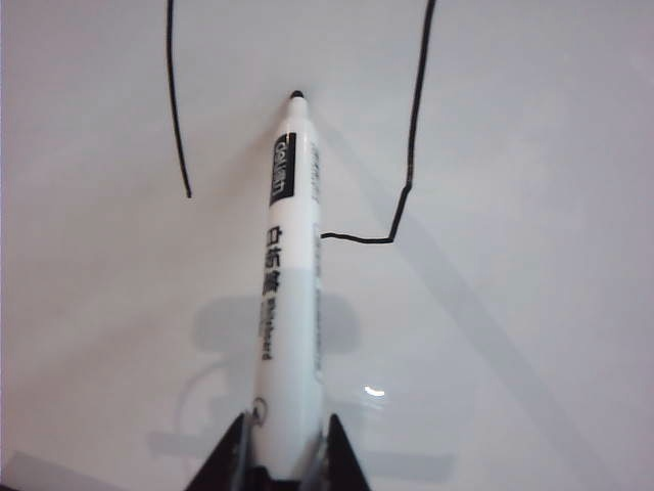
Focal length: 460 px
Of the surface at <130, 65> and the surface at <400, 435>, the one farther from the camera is the surface at <400, 435>.
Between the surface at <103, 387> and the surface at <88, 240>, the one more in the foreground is the surface at <88, 240>.
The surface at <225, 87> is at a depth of 178 millimeters.
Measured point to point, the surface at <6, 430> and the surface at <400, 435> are 362 millimeters apart.
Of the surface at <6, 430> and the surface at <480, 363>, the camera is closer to the surface at <480, 363>.
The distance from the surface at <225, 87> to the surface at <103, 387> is 244 millimeters.
